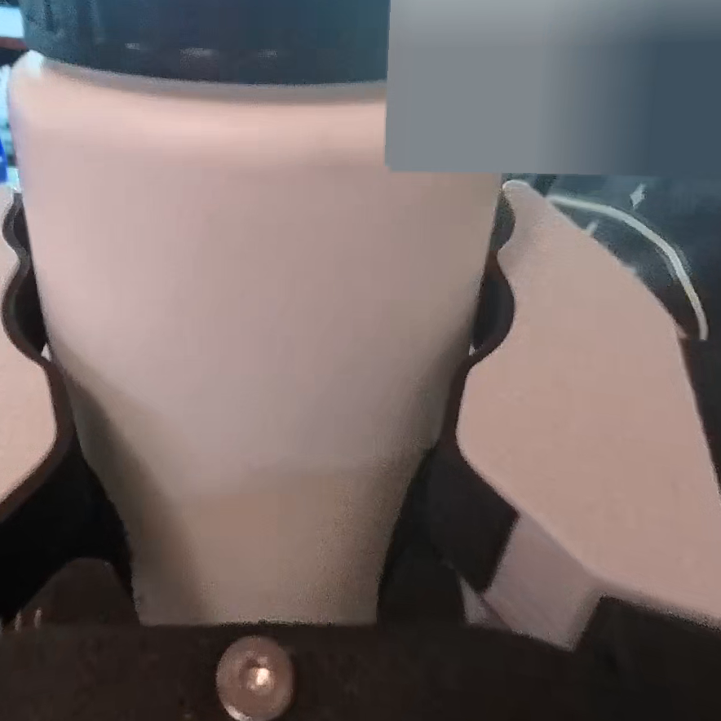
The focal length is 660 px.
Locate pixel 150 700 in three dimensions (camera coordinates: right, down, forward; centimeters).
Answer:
(-1.6, 2.4, 5.3)

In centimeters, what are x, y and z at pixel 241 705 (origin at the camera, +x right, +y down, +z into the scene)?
(-1.0, 2.6, 5.6)

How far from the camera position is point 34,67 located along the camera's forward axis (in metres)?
0.066

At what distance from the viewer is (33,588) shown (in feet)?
0.239

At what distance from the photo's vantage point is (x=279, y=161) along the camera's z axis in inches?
2.41

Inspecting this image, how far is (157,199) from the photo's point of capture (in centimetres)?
6.3

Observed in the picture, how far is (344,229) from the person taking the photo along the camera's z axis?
68 mm

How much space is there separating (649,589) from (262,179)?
51 mm

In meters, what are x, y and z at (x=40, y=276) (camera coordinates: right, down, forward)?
(-0.043, -0.012, 0.082)

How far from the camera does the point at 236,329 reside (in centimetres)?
7.3

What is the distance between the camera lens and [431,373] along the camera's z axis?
0.091m

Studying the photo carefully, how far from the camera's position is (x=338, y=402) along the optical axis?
0.083m

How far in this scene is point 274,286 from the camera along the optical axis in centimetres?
7.0
